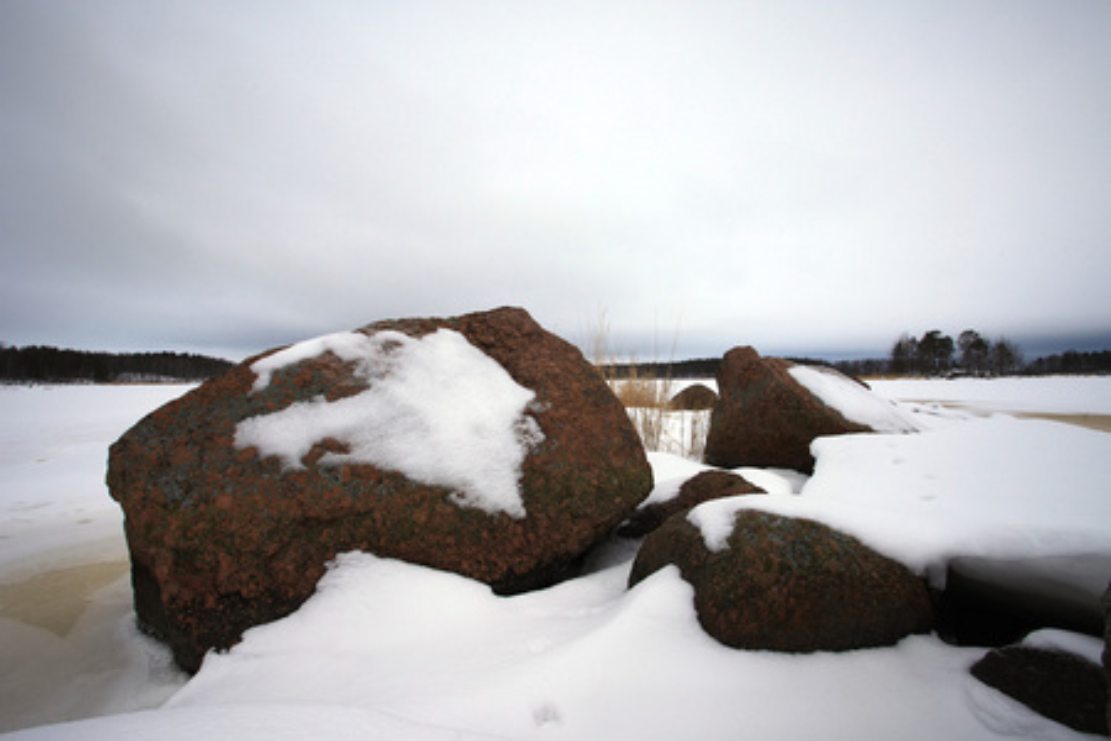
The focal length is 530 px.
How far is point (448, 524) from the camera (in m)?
1.86
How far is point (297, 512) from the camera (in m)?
1.75
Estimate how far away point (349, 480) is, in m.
1.82
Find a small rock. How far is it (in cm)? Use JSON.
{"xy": [786, 584], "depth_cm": 146.5}
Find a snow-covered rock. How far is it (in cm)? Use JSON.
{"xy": [371, 468], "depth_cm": 187.2}
